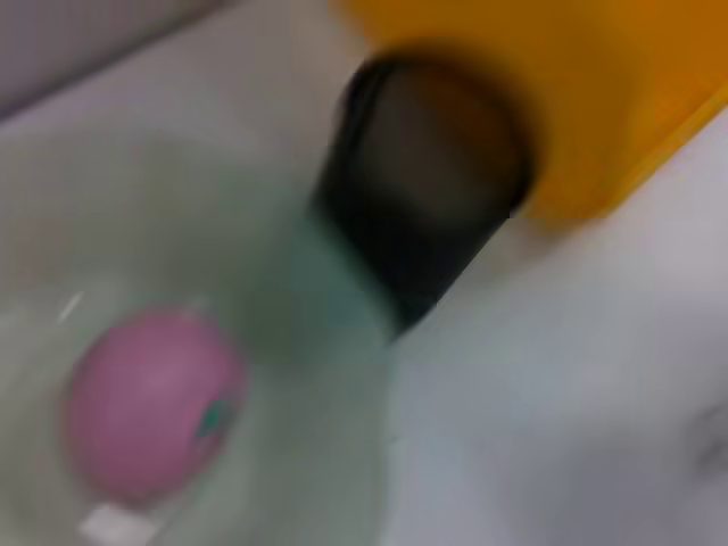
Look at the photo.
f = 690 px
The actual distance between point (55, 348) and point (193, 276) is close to 6.2 centimetres.
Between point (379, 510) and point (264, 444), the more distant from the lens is point (264, 444).
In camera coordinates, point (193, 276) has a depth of 30.1 centimetres.
